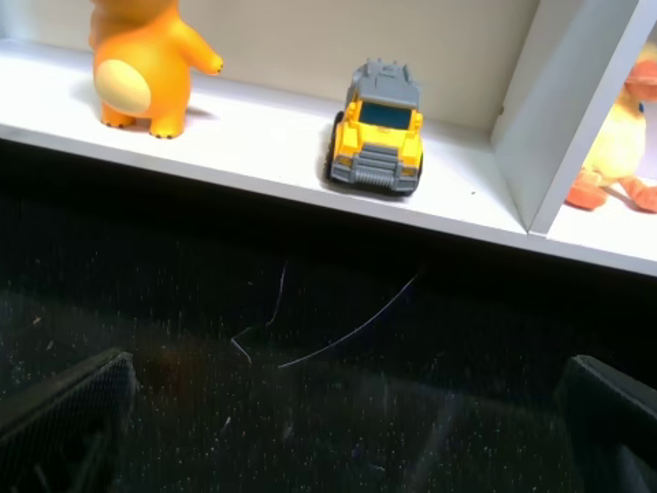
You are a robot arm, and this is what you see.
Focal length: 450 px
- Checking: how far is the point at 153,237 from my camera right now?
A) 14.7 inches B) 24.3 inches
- A
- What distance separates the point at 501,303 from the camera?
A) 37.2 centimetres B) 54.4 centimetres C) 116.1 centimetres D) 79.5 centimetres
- A
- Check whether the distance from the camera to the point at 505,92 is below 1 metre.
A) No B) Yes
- B
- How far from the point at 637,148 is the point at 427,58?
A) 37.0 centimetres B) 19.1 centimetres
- B
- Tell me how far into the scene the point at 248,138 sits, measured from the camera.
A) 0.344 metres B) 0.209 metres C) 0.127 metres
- A
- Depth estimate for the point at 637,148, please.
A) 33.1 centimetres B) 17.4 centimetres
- A
